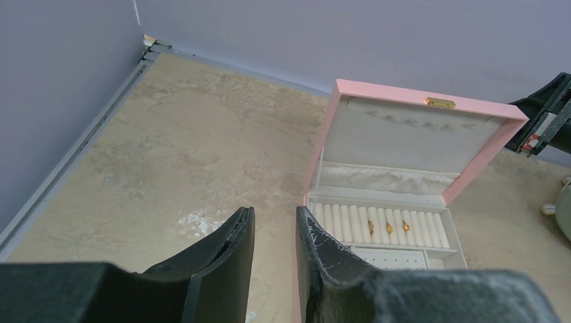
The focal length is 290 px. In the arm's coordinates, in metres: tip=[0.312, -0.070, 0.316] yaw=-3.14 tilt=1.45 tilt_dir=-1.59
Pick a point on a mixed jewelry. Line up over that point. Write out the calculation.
Mixed jewelry: at (388, 229)
Where the gripper would land: (242, 308)
Offset right in the picture ≈ 0.195 m
Offset up in the picture ≈ 0.098 m
Picture right, in the arm's axes = (cos(yaw), sin(yaw)) = (cos(-3.14), sin(-3.14)) = (-1.000, -0.002)
Picture up, in the arm's axes = (-sin(yaw), cos(yaw)) = (0.002, -1.000)
Move = offset right * picture right + offset up * picture up = 0.195 * (-1.000, -0.002) + 0.098 * (0.002, -1.000) = (-0.195, -0.098) m
New position = tip + move = (0.312, -0.070) + (-0.195, -0.098) = (0.117, -0.168) m
Distance to move = sqrt((-0.195)^2 + (-0.098)^2) = 0.218 m
Lined up already (within 0.02 m)? 0.218 >= 0.02, so no
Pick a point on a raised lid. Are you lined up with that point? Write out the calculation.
Raised lid: at (411, 138)
Where the gripper would land: (242, 308)
Offset right in the picture ≈ 0.184 m
Offset up in the picture ≈ 0.171 m
Picture right, in the arm's axes = (cos(yaw), sin(yaw)) = (cos(-3.14), sin(-3.14)) = (-1.000, -0.002)
Picture up, in the arm's axes = (-sin(yaw), cos(yaw)) = (0.002, -1.000)
Move = offset right * picture right + offset up * picture up = 0.184 * (-1.000, -0.002) + 0.171 * (0.002, -1.000) = (-0.184, -0.171) m
New position = tip + move = (0.312, -0.070) + (-0.184, -0.171) = (0.128, -0.241) m
Distance to move = sqrt((-0.184)^2 + (-0.171)^2) = 0.251 m
Lined up (within 0.02 m)? 0.251 >= 0.02, so no
